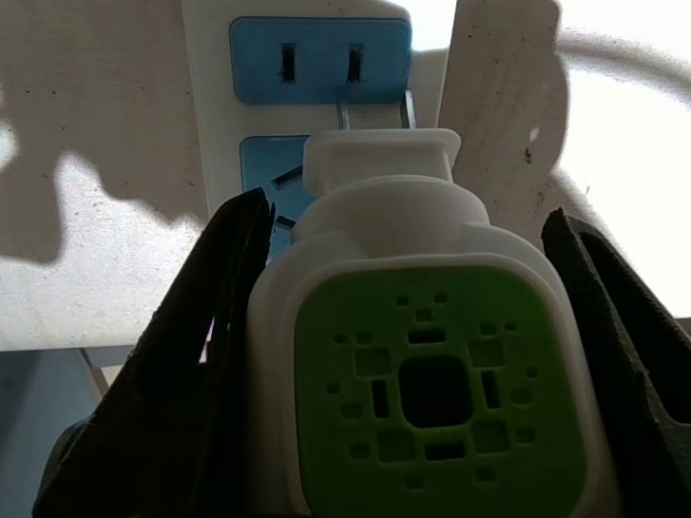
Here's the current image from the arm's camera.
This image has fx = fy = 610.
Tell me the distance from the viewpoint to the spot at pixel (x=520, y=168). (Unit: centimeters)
17.3 cm

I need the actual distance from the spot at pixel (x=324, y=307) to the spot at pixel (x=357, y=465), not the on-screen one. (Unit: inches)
0.8 in

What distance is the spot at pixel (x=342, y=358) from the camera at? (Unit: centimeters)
7.7 cm

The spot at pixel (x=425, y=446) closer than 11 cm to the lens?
Yes

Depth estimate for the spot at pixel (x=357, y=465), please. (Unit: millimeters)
72 mm

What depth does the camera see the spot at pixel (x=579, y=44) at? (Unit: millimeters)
147 mm

